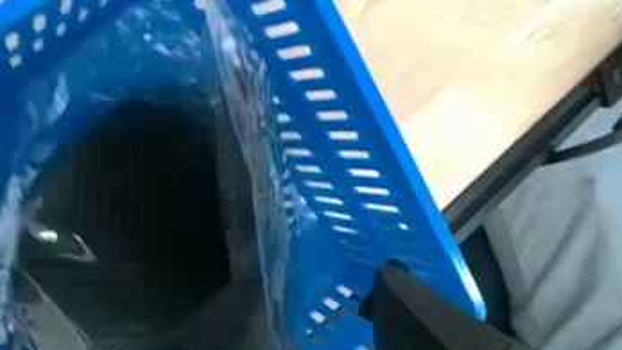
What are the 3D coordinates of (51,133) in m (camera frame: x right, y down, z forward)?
(-0.073, -0.012, 0.158)

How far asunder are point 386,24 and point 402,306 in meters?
0.153

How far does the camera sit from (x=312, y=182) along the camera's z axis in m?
0.197

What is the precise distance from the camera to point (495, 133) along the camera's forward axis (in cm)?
26.2

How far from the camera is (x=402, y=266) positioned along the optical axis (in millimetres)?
193

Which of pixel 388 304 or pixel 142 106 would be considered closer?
pixel 388 304

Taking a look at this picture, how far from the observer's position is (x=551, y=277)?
0.690 meters

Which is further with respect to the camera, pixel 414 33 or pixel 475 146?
pixel 475 146

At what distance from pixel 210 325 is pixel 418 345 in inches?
1.16

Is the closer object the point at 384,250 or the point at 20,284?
the point at 20,284

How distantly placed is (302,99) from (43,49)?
0.071 meters

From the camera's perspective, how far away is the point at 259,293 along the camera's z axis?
0.305ft

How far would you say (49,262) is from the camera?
4.89 inches

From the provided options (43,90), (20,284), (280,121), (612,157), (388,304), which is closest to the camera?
(388,304)

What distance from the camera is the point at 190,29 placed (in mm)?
178

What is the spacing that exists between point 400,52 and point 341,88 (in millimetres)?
82

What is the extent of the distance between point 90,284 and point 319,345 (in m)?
0.095

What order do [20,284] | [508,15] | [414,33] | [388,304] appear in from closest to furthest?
[388,304], [20,284], [414,33], [508,15]

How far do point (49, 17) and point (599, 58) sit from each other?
0.260m

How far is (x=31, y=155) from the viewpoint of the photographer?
0.157 metres

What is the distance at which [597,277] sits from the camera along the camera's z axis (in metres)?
0.667

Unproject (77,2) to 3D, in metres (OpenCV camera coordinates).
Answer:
(-0.052, -0.039, 0.127)

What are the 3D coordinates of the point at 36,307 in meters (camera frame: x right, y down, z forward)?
(-0.061, 0.029, 0.123)
